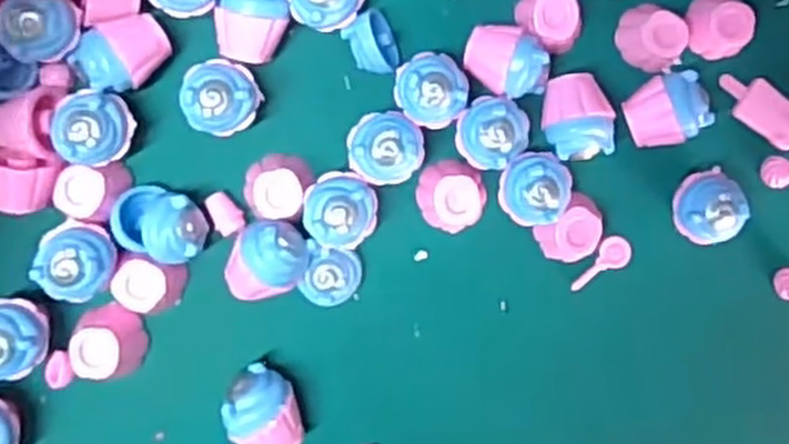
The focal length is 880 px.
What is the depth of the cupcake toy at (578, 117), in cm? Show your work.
Edge pixels: (578, 73), (578, 161)
Physical span ≈ 2.6 cm
Span in pixels = 161 - 73 = 88 px
Distance from the camera = focal length * physical span / span in pixels = 880 * 2.6 / 88 = 26.0 cm
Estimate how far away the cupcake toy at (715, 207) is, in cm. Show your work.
Edge pixels: (713, 167), (712, 246)
Physical span ≈ 2.3 cm
Span in pixels = sqrt((713 - 712)^2 + (246 - 167)^2) = 79 px
Distance from the camera = focal length * physical span / span in pixels = 880 * 2.3 / 79 = 25.6 cm
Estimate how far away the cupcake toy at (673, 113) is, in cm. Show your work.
Edge pixels: (625, 123), (709, 95)
Physical span ≈ 2.6 cm
Span in pixels = sqrt((709 - 625)^2 + (123 - 95)^2) = 89 px
Distance from the camera = focal length * physical span / span in pixels = 880 * 2.6 / 89 = 25.7 cm
